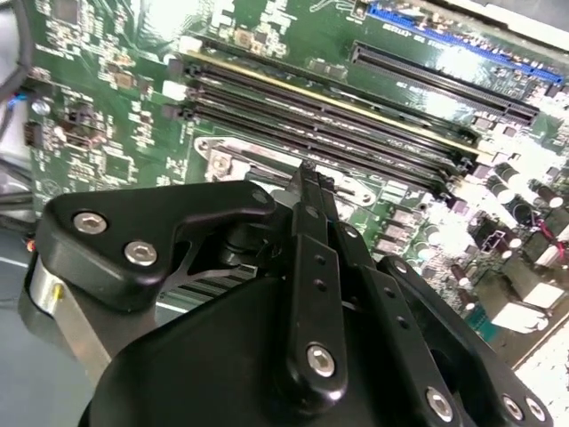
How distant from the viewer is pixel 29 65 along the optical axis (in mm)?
164

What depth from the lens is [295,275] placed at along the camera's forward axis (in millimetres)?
81

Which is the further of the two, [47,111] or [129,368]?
[47,111]

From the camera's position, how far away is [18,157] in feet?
0.723

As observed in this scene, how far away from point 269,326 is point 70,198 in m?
0.050

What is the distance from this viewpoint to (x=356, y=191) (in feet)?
0.638

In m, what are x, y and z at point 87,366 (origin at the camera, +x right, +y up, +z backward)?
(-0.038, -0.030, -0.068)

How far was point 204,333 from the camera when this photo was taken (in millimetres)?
66

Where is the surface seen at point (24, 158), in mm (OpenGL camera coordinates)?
(-164, 33, -221)

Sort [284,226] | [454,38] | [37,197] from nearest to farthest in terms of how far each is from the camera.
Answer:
1. [284,226]
2. [454,38]
3. [37,197]

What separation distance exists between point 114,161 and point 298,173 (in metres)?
0.112

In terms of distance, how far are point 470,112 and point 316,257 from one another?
0.129 m

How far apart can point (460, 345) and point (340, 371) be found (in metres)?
0.048

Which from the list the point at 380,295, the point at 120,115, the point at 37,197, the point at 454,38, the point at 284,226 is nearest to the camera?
the point at 380,295

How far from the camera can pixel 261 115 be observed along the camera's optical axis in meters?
0.175

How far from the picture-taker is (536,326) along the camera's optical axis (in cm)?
19.6

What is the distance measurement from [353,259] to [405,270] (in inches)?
0.87

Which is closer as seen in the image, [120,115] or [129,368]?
[129,368]

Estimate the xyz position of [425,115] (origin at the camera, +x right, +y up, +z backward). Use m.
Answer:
(0.069, 0.047, -0.170)

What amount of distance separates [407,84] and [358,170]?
4.8 centimetres

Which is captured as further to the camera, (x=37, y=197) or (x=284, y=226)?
(x=37, y=197)

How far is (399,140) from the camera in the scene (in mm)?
176

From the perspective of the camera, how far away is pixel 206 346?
0.063 metres
